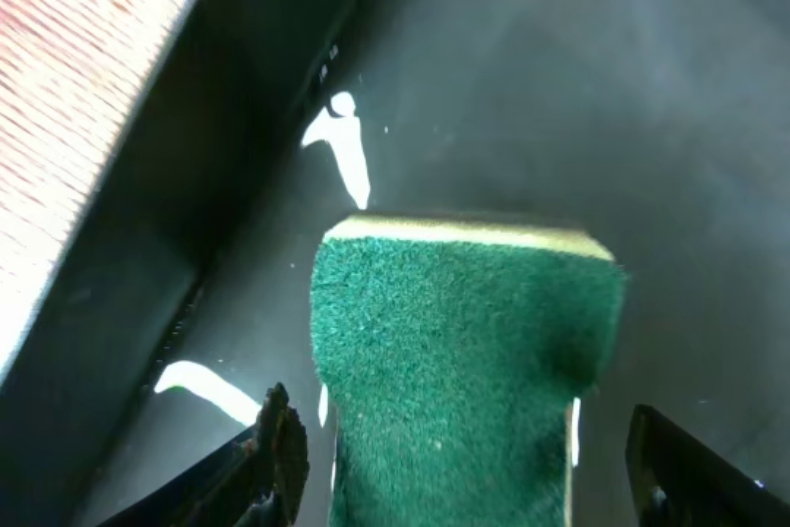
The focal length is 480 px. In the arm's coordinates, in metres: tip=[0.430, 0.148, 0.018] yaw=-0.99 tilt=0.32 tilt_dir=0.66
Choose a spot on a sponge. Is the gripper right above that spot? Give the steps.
Sponge: pixel (467, 308)
Where the gripper would land: (462, 432)
Gap right in the image ≈ 0.001 m
Gap up in the image ≈ 0.027 m
Image right, in the arm's axes = (cos(yaw), sin(yaw)) = (cos(-0.99), sin(-0.99)) = (0.549, -0.836)
Image up, in the arm's axes = (-sin(yaw), cos(yaw)) = (0.836, 0.549)
Move = gap right × image right + gap up × image up = 0.001 × (0.549, -0.836) + 0.027 × (0.836, 0.549) = (0.023, 0.014) m
Goal = tip + move = (0.430, 0.148) + (0.023, 0.014) = (0.453, 0.162) m
Distance to move = √(0.023² + 0.014²) = 0.027 m
Lined up (within 0.02 m)? 0.027 ≥ 0.02, so no
